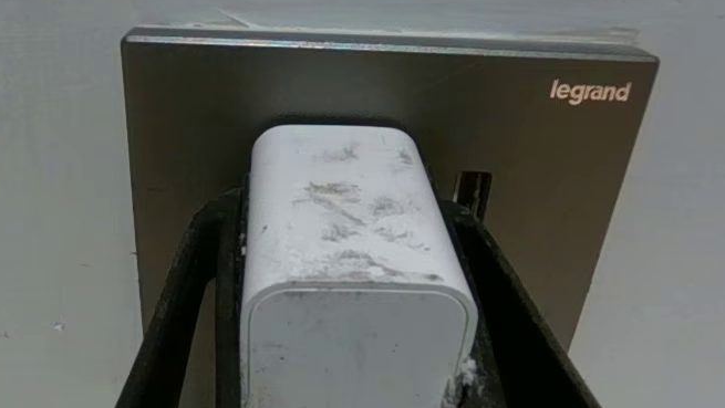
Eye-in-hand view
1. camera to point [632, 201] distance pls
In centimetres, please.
13.9 centimetres
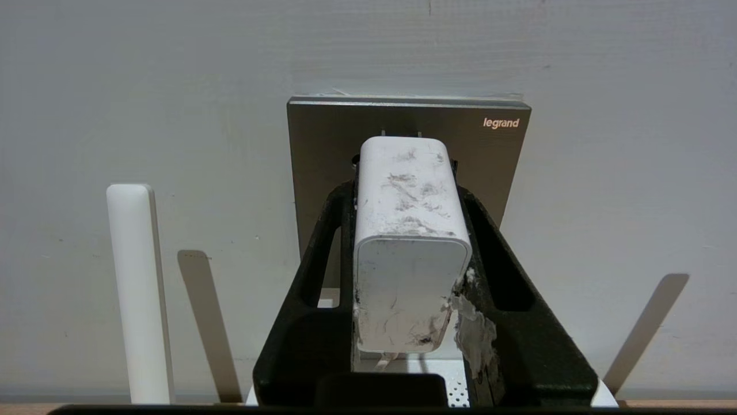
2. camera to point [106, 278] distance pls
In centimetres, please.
17.6 centimetres
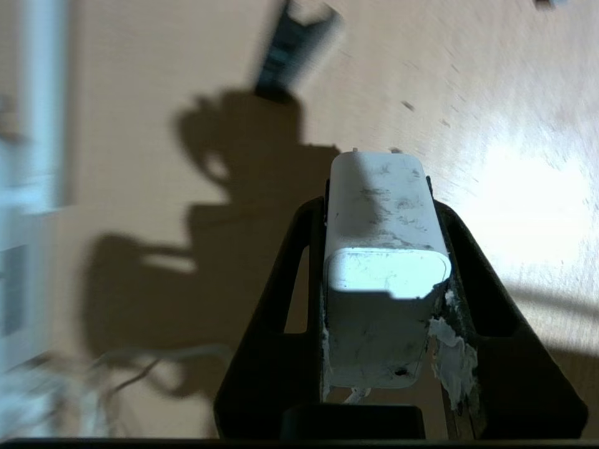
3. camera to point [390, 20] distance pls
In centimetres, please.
23.9 centimetres
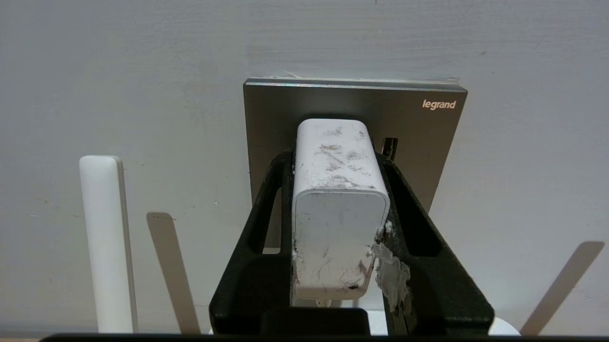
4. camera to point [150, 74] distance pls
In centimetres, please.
11.9 centimetres
